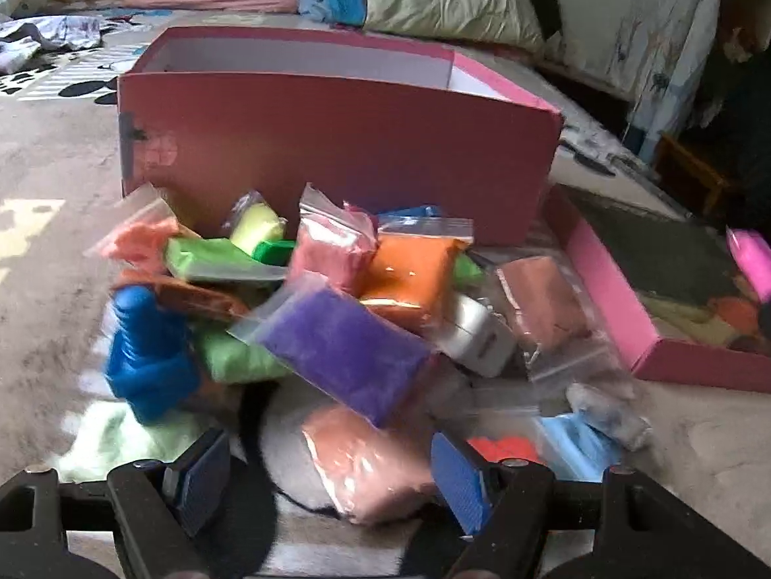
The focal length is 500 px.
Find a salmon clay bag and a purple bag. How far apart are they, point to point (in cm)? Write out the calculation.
Salmon clay bag: at (369, 461), depth ~ 17.9 cm
Purple bag: at (345, 352), depth ~ 18.4 cm
Gap across the image ~ 4.2 cm
Depth gap = 18.4 - 17.9 = 0.5 cm
Distance = sqrt(gap across the image**2 + depth gap**2) = sqrt(4.2**2 + 0.5**2) = 4.2 cm
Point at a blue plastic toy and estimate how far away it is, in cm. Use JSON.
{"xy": [148, 359], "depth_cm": 17.8}
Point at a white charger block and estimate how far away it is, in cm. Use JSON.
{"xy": [477, 336], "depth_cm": 20.9}
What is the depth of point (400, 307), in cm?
20.5
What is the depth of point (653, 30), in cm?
128.6
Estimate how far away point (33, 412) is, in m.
0.188
